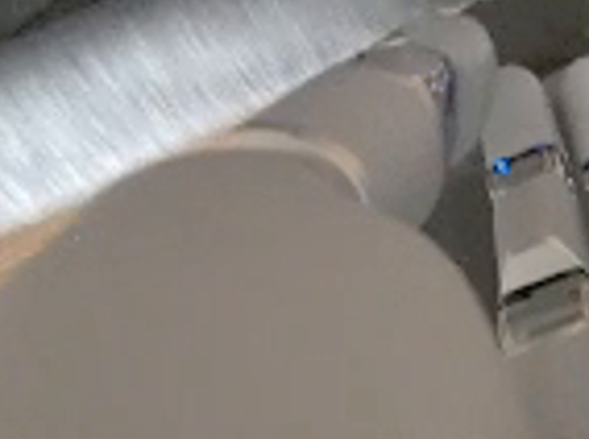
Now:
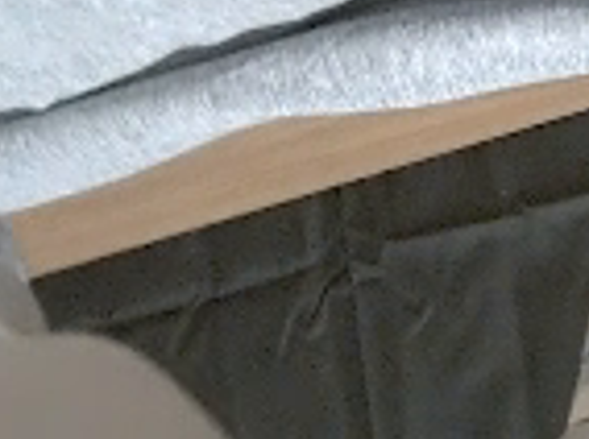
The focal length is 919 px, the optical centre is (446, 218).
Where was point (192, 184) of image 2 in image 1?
out of view
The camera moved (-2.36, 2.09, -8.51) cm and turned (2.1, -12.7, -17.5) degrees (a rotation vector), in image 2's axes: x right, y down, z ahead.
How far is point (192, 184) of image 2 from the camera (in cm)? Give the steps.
Match in image 1: out of view, so can't triangulate
Depth ≈ 53.8 cm
